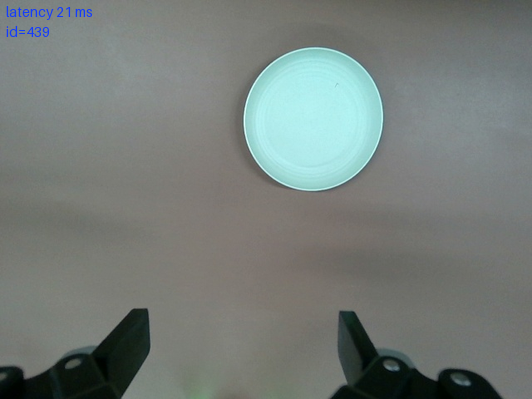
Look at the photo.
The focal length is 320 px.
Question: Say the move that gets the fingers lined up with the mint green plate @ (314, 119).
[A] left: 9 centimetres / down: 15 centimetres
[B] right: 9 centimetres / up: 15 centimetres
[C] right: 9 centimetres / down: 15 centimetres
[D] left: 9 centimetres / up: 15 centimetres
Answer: B

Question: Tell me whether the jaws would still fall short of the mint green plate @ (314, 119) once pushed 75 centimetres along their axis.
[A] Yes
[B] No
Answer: B

